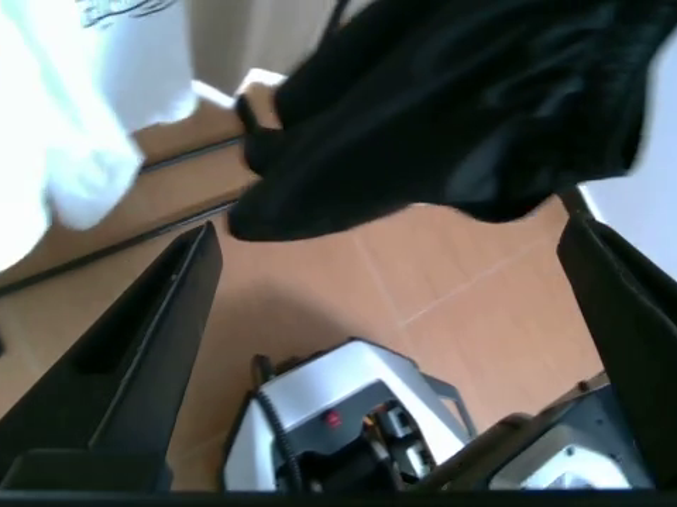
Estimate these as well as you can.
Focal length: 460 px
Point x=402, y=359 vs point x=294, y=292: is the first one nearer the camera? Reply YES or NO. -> YES.
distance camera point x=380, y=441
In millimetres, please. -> 1049
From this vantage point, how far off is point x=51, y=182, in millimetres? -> 565
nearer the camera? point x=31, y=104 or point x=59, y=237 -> point x=31, y=104
